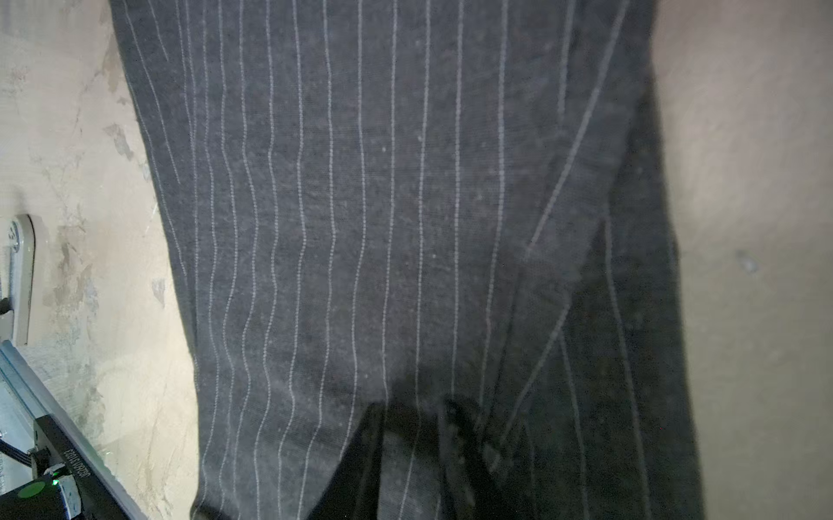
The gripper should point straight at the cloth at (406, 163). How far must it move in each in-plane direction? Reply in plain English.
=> Relative to where the gripper currently aims, the cloth lies 0.000 m left and 0.072 m up.
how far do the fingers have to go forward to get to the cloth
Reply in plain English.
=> Ignoring sideways offset, the cloth is ahead of the fingertips along the approach axis by 0.027 m.
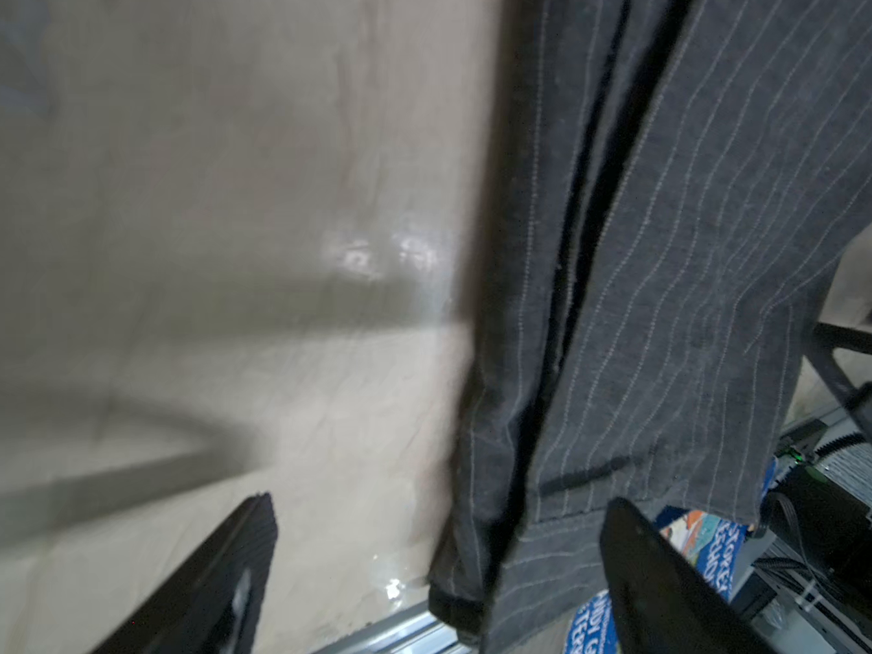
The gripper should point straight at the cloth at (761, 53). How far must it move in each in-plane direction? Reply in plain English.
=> Relative to where the gripper currently aims, the cloth lies 0.081 m right and 0.085 m up.
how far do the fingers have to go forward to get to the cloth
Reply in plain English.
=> Ignoring sideways offset, the cloth is ahead of the fingertips along the approach axis by 0.055 m.
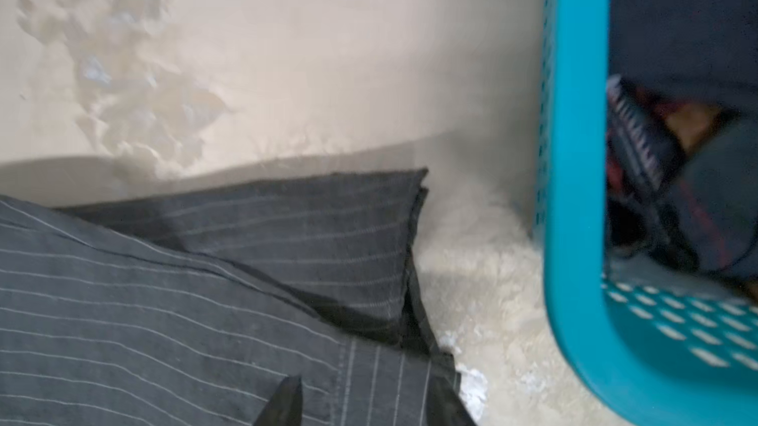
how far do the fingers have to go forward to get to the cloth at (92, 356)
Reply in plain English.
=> Ignoring sideways offset, the cloth at (92, 356) is ahead of the fingertips along the approach axis by 0.066 m.
